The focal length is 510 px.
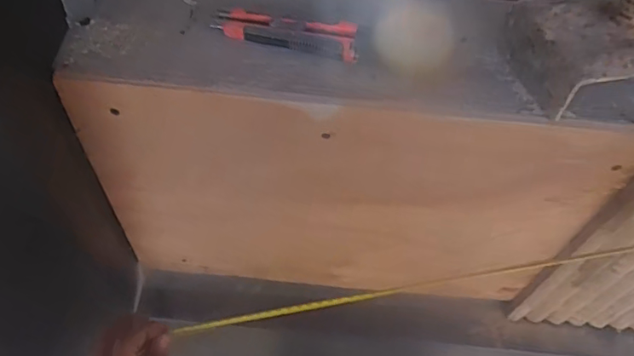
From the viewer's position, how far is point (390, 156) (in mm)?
490

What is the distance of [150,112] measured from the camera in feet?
1.466

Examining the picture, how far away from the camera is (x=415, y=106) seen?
0.448 meters

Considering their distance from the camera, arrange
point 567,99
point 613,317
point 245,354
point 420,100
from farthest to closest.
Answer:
point 245,354, point 613,317, point 420,100, point 567,99

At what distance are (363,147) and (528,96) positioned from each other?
14.9 centimetres

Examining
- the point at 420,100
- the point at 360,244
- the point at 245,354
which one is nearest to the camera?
the point at 420,100

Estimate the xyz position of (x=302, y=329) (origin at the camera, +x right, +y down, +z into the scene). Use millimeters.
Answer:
(-36, 390, 1322)

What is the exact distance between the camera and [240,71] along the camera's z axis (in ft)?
1.442

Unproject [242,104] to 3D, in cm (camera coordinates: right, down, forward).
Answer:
(-6.3, -6.2, 43.3)

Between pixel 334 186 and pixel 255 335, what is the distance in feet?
2.903

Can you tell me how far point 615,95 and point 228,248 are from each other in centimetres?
46.0

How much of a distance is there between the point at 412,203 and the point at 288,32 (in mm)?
231

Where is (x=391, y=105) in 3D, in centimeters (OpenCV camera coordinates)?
(6.5, -6.3, 44.6)

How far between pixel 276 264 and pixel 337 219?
13.2 cm

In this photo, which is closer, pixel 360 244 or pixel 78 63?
pixel 78 63

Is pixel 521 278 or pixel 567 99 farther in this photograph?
pixel 521 278

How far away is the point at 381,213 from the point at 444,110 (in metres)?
0.170

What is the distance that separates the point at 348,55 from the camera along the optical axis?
44.0cm

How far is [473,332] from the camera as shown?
29.23 inches

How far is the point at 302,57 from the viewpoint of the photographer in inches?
17.64

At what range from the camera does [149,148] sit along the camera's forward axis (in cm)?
48.4

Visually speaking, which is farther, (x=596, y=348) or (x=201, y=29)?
(x=596, y=348)

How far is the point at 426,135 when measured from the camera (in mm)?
468
